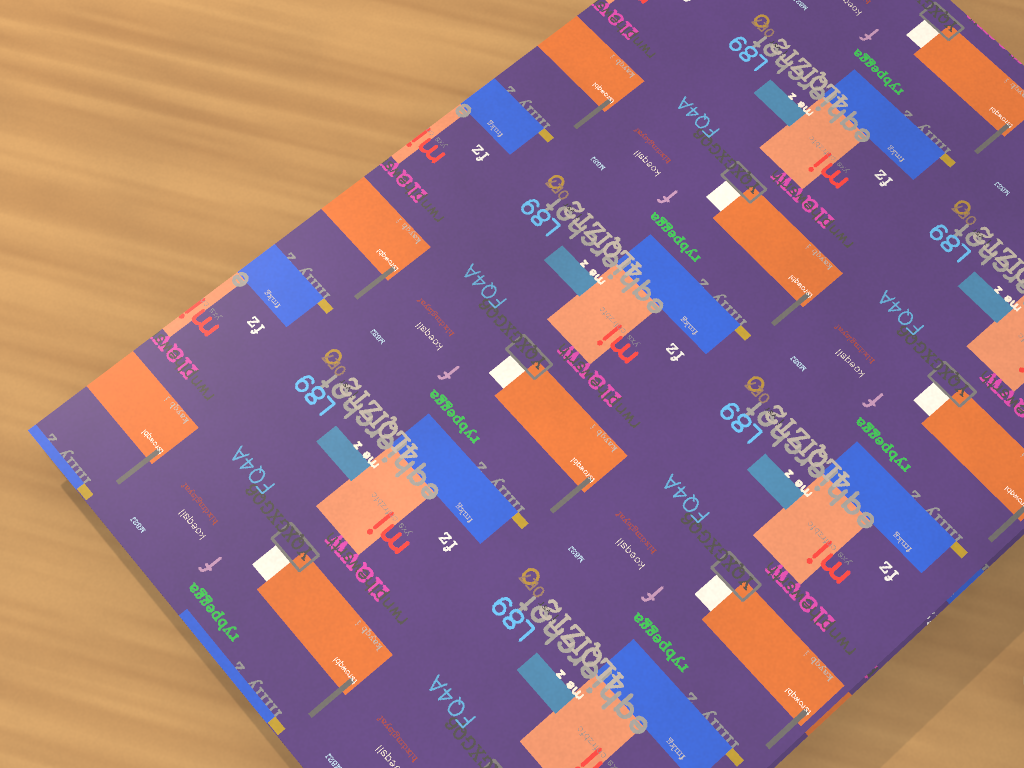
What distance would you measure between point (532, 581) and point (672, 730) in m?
0.044

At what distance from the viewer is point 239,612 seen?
36.3cm

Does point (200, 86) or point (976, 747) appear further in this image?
point (200, 86)

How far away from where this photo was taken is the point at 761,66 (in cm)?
41.3

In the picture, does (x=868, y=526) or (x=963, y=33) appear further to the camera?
(x=963, y=33)

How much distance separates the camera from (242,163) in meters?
0.417

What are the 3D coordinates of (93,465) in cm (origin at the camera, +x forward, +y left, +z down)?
(37.5, 9.4, 1.8)

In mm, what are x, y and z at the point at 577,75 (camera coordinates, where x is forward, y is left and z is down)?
(411, -16, -76)

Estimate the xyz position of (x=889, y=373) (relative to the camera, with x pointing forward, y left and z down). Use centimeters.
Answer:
(38.4, -8.7, -0.2)

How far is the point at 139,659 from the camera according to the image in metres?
0.373

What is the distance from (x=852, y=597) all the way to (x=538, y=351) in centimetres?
9.0

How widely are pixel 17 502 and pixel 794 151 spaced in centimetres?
20.2

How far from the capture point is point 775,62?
0.413 m

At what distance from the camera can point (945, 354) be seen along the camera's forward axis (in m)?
0.386

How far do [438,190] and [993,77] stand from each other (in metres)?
0.140

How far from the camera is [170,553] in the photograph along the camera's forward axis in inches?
14.48

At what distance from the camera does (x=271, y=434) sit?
1.239ft

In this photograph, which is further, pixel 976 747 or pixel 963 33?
pixel 963 33

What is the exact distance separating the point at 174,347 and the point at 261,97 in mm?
77

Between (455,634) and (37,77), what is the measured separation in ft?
0.601

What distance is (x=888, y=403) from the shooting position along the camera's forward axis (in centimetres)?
38.1
